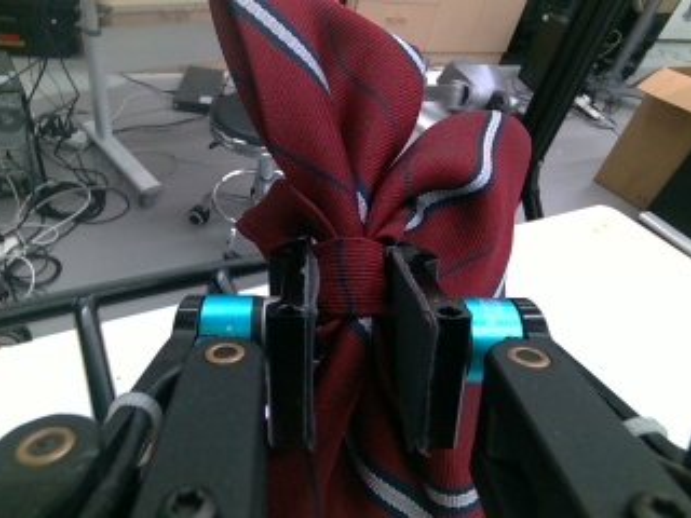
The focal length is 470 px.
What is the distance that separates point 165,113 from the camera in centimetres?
198.7

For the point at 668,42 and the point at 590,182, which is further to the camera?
the point at 668,42

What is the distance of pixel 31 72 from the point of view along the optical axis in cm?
200.2

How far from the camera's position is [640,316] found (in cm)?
50.8

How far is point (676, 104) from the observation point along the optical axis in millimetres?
1829

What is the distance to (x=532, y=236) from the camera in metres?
0.604

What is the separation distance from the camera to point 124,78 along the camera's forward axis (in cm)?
216.4

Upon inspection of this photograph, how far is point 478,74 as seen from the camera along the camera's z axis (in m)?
2.305

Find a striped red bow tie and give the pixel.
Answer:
(366, 162)

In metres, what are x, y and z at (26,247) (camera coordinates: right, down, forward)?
(-0.887, -0.033, 1.227)

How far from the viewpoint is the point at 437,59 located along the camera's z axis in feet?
10.018

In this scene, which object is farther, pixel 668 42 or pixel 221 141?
pixel 668 42

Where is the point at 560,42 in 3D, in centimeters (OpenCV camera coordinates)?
(56.8, -57.8, 129.2)

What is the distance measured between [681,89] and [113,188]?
210.2 centimetres

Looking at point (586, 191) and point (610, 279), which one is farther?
point (586, 191)

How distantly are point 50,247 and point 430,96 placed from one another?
6.235 feet

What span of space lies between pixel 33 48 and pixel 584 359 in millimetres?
2598

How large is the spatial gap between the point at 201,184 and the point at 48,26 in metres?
1.257
